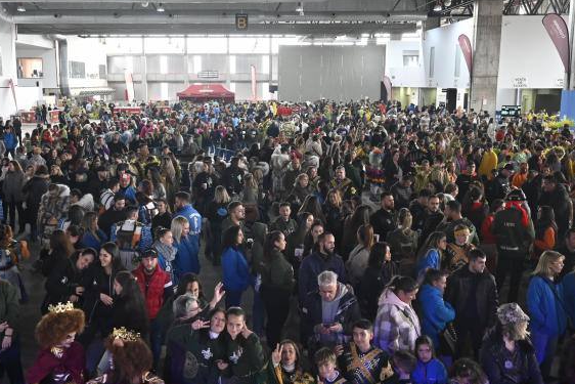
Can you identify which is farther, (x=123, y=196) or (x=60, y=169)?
(x=60, y=169)

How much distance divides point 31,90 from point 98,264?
109 ft

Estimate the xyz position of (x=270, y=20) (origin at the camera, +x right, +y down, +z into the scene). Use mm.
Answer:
(-1044, -10441, 37109)

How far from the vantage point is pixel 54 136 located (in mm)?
17809

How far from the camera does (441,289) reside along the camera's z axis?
204 inches

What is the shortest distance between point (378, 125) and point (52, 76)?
3287 cm

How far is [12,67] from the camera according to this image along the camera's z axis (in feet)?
107

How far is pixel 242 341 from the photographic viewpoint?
419 cm

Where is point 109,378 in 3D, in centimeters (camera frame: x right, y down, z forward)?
(-120, 126, 409)

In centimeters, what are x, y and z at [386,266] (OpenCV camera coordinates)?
(93, 71, 589)

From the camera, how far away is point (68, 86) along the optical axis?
148ft

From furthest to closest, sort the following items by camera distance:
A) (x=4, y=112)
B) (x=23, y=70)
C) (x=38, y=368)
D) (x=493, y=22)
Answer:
(x=23, y=70)
(x=4, y=112)
(x=493, y=22)
(x=38, y=368)

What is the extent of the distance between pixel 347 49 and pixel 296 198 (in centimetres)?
3746

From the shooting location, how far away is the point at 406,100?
1692 inches

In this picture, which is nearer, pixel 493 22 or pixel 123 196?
pixel 123 196

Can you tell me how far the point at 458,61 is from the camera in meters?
29.1

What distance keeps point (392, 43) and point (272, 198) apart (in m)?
33.2

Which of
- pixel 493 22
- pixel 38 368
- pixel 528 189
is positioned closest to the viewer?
pixel 38 368

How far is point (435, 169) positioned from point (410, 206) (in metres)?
1.76

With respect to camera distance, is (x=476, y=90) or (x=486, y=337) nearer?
(x=486, y=337)

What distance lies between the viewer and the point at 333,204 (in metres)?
8.06

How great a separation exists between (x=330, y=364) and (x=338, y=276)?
190 centimetres

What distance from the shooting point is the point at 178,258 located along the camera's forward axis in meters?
6.52
